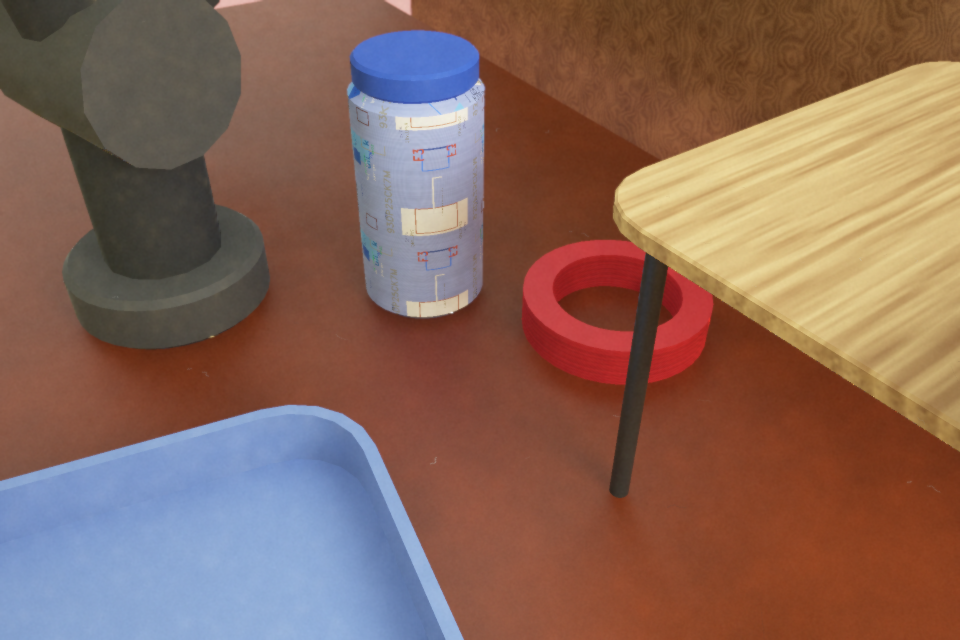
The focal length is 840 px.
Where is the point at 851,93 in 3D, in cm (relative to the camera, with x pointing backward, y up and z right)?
(-37.6, 10.2, 16.7)

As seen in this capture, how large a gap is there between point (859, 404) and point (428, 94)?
0.282 m

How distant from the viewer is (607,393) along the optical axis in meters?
0.457

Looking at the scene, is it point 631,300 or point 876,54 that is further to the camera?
point 876,54

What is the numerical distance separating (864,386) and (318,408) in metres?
0.248

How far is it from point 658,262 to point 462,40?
20.2 cm

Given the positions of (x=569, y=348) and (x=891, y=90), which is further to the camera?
(x=569, y=348)

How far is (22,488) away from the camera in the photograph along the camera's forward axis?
1.183ft

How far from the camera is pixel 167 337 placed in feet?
1.557

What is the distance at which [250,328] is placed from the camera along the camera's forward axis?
1.637ft

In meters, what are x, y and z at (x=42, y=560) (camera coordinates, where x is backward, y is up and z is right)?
(-0.366, -0.105, -0.192)

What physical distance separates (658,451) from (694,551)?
61 millimetres

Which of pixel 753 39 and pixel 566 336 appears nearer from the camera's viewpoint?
pixel 566 336

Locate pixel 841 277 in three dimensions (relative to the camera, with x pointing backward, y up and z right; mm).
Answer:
(-263, 13, 114)

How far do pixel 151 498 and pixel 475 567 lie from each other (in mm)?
157

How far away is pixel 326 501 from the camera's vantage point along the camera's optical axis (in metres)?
0.393

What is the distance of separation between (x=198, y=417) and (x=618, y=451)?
220 mm

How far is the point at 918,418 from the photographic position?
0.725 feet

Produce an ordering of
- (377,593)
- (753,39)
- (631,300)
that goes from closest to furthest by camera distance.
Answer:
(377,593) → (631,300) → (753,39)

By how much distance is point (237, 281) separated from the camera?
0.484 m

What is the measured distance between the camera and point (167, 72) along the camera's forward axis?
1.334 feet

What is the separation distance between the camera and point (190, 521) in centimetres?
38.3

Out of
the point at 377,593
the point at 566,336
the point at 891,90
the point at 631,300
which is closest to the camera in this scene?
the point at 377,593
